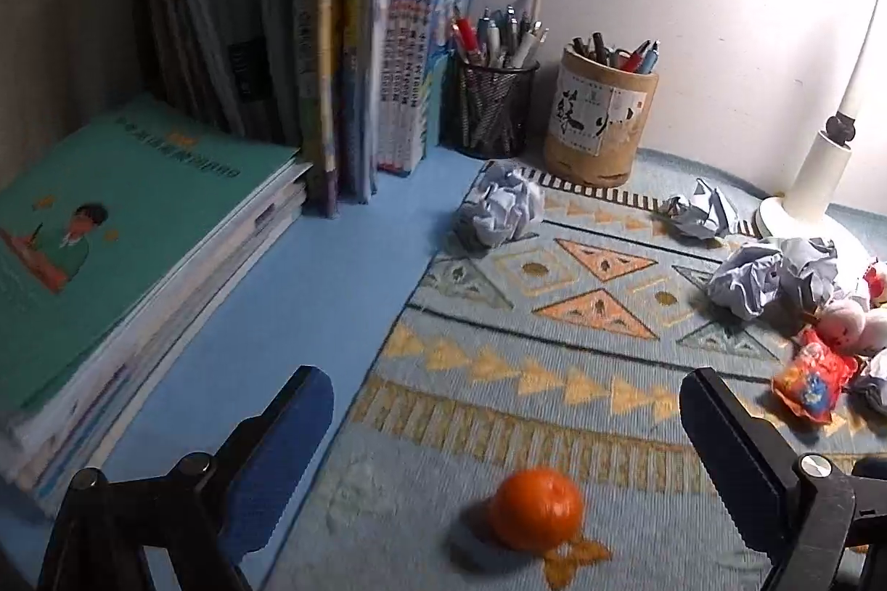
**Is the bamboo pen holder near 601,124 more than 3.7 centimetres wide from edge to edge? (yes/no)**
Yes.

**To place the bamboo pen holder near 601,124 at the horizontal centre of the image, should we move it left or right?**
Left.

